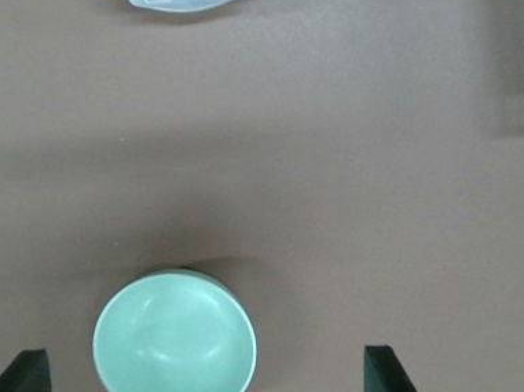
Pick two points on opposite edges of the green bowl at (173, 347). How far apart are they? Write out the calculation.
Actual span: about 13.4 cm
Opposite edges: (103, 384), (247, 312)
Span in pixels = sqrt((247 - 103)^2 + (384 - 312)^2) = 161 px
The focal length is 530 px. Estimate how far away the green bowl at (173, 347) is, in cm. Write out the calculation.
Distance = focal length * actual span / span in pixels = 530 * 13.4 / 161 = 44.1 cm
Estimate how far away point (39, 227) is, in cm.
46.8
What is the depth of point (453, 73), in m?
0.43
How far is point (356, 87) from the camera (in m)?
0.44
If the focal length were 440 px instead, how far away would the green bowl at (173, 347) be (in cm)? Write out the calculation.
Distance = focal length * actual span / span in pixels = 440 * 13.4 / 161 = 36.6 cm
